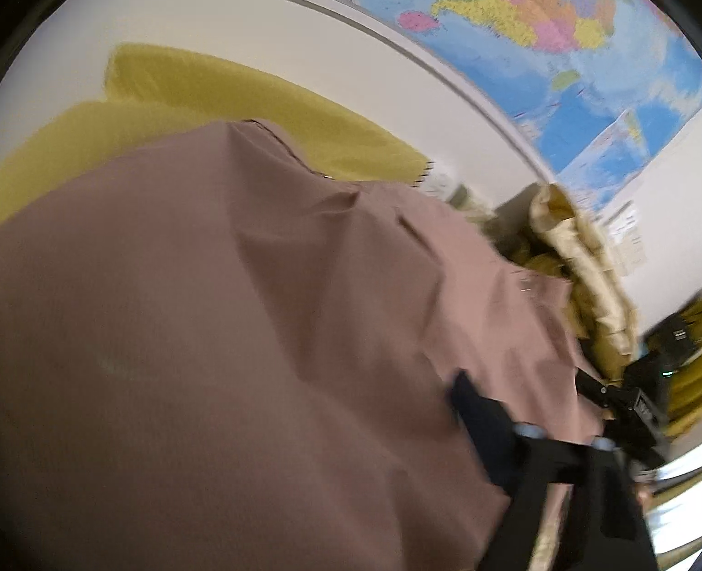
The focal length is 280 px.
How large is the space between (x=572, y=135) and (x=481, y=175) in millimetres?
158

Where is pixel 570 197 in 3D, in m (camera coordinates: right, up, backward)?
(0.313, 0.133, -0.308)

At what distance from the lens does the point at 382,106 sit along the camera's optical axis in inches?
10.76

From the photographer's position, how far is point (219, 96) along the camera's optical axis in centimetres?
22.9

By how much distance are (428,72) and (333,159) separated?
5.83 inches

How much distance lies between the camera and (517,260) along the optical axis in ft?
1.197

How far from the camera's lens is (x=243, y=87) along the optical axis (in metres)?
0.229

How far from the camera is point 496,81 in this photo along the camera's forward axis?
232 millimetres

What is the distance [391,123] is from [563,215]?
0.266m

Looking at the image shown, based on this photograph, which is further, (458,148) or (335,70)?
(458,148)

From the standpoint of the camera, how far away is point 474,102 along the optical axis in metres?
0.259

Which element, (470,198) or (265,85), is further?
(470,198)

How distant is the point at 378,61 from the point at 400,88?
0.040 m

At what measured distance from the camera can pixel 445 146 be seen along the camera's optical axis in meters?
0.309

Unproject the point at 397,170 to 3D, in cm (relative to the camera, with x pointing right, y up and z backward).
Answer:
(5.4, 13.5, -31.1)

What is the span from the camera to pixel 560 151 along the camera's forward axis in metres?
0.286

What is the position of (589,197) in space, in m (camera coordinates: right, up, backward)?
(0.388, 0.154, -0.330)

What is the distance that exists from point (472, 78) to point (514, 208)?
21.2 cm

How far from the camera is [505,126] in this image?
0.276 meters

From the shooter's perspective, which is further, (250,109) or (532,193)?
(532,193)

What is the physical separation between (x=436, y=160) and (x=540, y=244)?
0.190 metres
